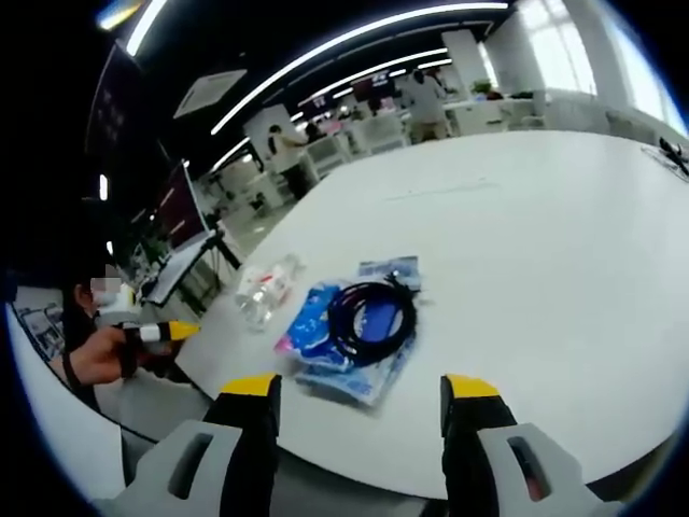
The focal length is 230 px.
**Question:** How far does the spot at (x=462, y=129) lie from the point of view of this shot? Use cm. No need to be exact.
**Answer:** 240 centimeters

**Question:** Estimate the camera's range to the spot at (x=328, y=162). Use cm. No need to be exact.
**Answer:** 281 centimeters

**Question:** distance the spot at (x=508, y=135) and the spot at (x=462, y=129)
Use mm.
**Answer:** 2286 millimeters

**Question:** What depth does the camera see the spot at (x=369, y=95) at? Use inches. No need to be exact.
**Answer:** 100 inches

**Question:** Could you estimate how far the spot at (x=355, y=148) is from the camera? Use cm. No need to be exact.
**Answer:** 295 centimeters

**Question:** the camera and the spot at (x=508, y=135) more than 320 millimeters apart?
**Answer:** yes

